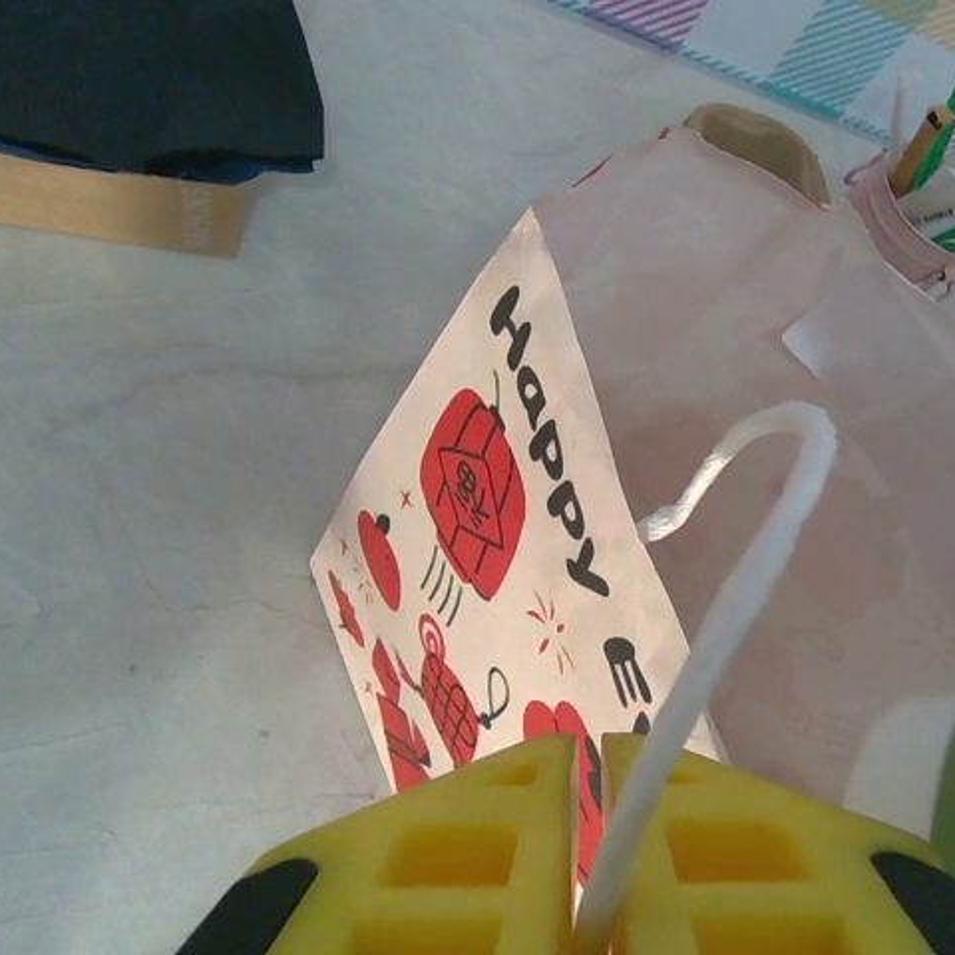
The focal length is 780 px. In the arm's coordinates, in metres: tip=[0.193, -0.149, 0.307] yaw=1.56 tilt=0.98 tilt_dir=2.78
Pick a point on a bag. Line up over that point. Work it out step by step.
Bag: at (500, 605)
Spot straight below the gripper: (280, 828)
Error right in the image ≈ 0.021 m
Error up in the image ≈ 0.046 m
Image right, in the arm's axes = (cos(yaw), sin(yaw)) = (cos(1.56), sin(1.56)) = (0.011, 1.000)
Image up, in the arm's axes = (-sin(yaw), cos(yaw)) = (-1.000, 0.011)
Move = error right × image right + error up × image up = 0.021 × (0.011, 1.000) + 0.046 × (-1.000, 0.011) = (-0.046, 0.022) m
New position = tip + move = (0.193, -0.149) + (-0.046, 0.022) = (0.147, -0.127) m
Distance to move = √((-0.046)² + 0.022²) = 0.051 m
Lined up before the move (within 0.02 m)? 0.051 ≥ 0.02, so no
